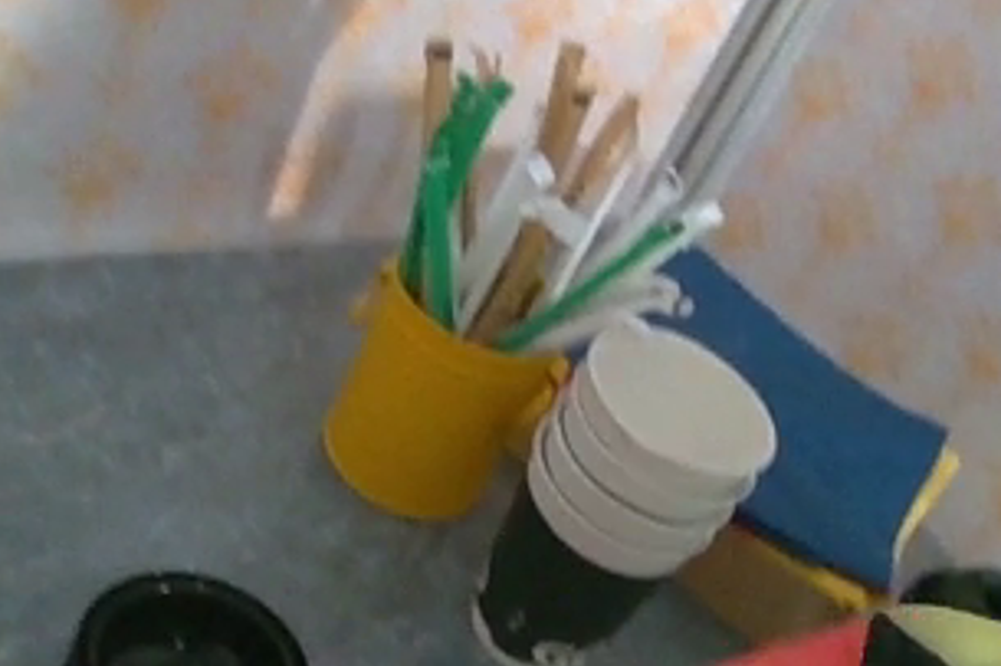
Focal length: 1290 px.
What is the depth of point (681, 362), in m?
0.568
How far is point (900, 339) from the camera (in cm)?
89.4
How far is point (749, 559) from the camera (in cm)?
66.0
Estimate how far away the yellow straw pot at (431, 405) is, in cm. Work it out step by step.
Physical size ≈ 8.6 cm
Edges: (353, 371), (504, 451)
Apparent size = √((504 - 353)² + (451 - 371)²) = 171 px
Distance from the camera = focal length · physical size / apparent size = 1290 · 8.6 / 171 = 64.9 cm
